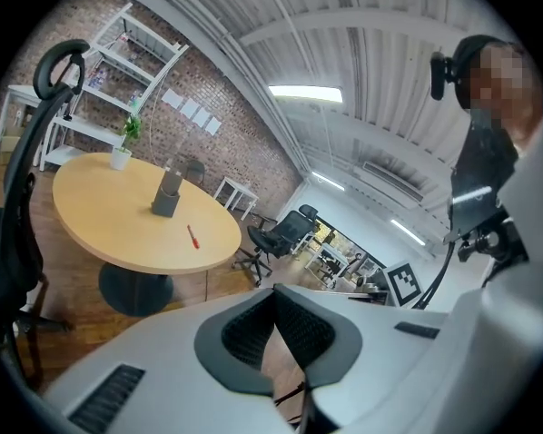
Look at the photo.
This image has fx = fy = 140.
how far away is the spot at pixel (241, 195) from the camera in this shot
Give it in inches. roughly 145.8 inches
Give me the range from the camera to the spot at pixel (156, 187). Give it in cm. roughly 60.4 centimetres
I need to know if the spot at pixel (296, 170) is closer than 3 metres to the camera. no
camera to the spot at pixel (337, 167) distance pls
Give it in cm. roughly 347.2 centimetres
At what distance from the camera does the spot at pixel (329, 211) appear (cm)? roughly 465.2 centimetres
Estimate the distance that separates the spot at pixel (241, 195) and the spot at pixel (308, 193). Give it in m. roughly 2.683 metres
